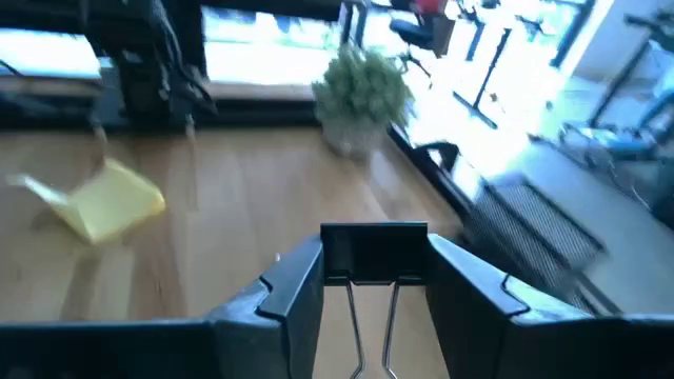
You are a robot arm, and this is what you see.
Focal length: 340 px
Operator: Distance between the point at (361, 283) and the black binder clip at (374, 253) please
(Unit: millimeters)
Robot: 11 mm.
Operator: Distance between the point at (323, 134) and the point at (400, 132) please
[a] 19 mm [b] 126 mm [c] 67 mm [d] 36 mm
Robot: [b] 126 mm
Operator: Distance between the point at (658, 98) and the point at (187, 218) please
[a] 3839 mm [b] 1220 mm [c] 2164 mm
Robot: [a] 3839 mm
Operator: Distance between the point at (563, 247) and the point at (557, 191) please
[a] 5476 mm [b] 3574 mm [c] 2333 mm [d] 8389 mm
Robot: [c] 2333 mm
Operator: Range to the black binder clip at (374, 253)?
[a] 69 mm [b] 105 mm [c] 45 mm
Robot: [b] 105 mm
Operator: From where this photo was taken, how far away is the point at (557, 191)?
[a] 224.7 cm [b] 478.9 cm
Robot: [a] 224.7 cm
